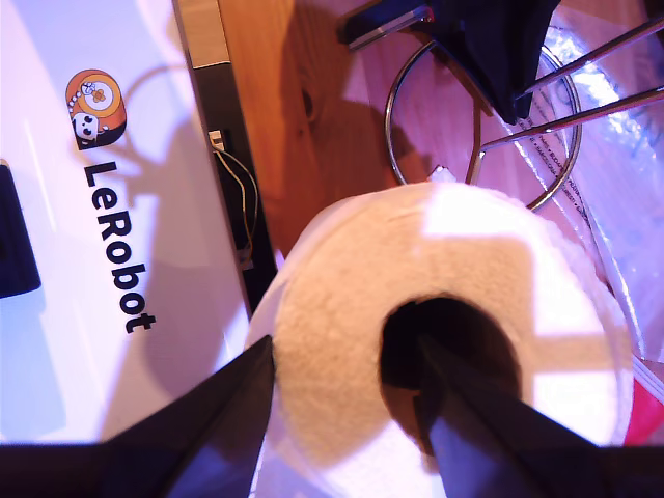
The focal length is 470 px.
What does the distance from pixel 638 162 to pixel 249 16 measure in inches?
11.42

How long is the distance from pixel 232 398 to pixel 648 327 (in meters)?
0.362

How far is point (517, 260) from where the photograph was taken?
11.8 cm

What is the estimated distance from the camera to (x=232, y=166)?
0.324 meters

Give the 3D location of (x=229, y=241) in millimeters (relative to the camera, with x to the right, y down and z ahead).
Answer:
(-76, -7, 327)

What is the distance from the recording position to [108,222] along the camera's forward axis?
316mm

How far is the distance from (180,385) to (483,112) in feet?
0.943

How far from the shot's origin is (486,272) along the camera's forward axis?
4.64 inches

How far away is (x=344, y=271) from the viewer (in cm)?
11.6

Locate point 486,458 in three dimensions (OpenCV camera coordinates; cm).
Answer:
(2.7, 3.8, 8.6)

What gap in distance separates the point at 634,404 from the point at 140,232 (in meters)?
0.384

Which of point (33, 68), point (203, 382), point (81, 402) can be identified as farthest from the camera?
point (81, 402)

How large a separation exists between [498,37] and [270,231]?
0.185 metres

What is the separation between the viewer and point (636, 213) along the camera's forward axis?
342 millimetres

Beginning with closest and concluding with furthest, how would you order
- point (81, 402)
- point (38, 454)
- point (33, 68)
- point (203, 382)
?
1. point (38, 454)
2. point (203, 382)
3. point (33, 68)
4. point (81, 402)

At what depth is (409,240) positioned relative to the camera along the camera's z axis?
0.116 metres

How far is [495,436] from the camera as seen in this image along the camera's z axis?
8.2 centimetres

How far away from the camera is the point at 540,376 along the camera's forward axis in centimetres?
12.1

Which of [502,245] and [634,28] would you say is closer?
[502,245]

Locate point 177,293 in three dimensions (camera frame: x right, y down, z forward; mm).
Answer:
(-112, 29, 326)

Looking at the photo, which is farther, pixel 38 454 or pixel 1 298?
pixel 1 298

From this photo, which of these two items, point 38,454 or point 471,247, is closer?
point 38,454

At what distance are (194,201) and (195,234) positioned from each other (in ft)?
0.074
